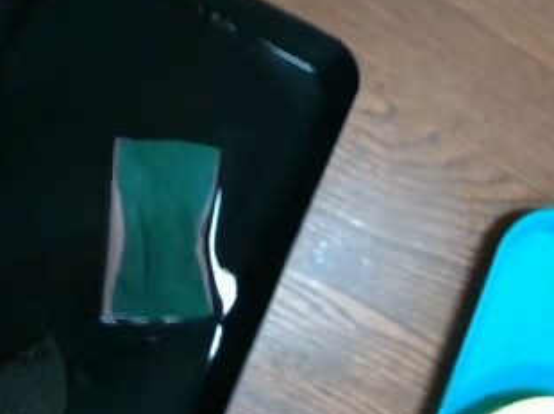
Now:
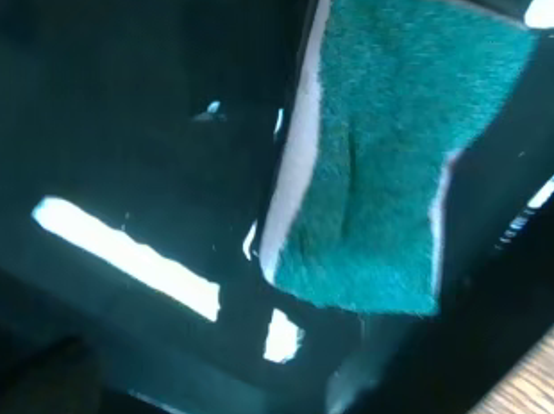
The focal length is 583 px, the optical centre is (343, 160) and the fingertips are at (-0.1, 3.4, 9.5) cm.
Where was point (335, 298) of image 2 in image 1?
[150, 313]
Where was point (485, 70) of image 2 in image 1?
[198, 170]
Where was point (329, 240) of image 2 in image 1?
[138, 278]
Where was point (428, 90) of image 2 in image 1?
[172, 185]
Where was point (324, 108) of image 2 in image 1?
[123, 203]
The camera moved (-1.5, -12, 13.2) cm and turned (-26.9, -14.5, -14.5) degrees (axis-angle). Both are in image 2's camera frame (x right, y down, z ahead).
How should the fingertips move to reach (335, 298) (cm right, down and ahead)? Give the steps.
Same point in image 1: (150, 313)
Lens distortion: small
With the camera's turn undone = (150, 313) rotated by (26.9, 14.5, 14.5) degrees = (309, 2)
Shift in y = 2 − 298 = -296 px
Pixels from centre = 2 − 160 = -158 px
Depth = (focal length × move down − pixels from centre × move ahead) ÷ shift = (583 × (-12) − (-158) × 13.2) ÷ (-296) = (-6996 − (-2085.6)) ÷ (-296) = -4910.4 ÷ (-296) = 16.6 cm
Right of the camera = (x − centre x) × depth ÷ focal length = (335 − 343) × 16.6 ÷ 583 = -0.2 cm
Down from the camera = (y − centre y) × depth ÷ focal length = (298 − 160) × 16.6 ÷ 583 = 3.9 cm
Offset = (right, down, depth) − fingertips = (-0.2, 3.9, 16.6) − (-0.1, 3.4, 9.5) = (-0.1, 0.5, 7.1) cm
Between the fingers? no
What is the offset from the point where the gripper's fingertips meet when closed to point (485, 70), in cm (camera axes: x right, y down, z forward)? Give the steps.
Same point in image 1: (198, 170)
Lens distortion: small
With the camera's turn undone = (198, 170) rotated by (26.9, 14.5, 14.5) degrees = (381, -140)
Shift in y = -140 − 70 = -210 px
Pixels from centre = -140 − 160 = -300 px
Depth = (focal length × move down − pixels from centre × move ahead) ÷ shift = (583 × (-12) − (-300) × 13.2) ÷ (-210) = (-6996 − (-3960)) ÷ (-210) = -3036 ÷ (-210) = 14.5 cm
Right of the camera = (x − centre x) × depth ÷ focal length = (485 − 343) × 14.5 ÷ 583 = 3.5 cm
Down from the camera = (y − centre y) × depth ÷ focal length = (70 − 160) × 14.5 ÷ 583 = -2.2 cm
Offset = (right, down, depth) − fingertips = (3.5, -2.2, 14.5) − (-0.1, 3.4, 9.5) = (3.6, -5.6, 5.0) cm
Between the fingers? no
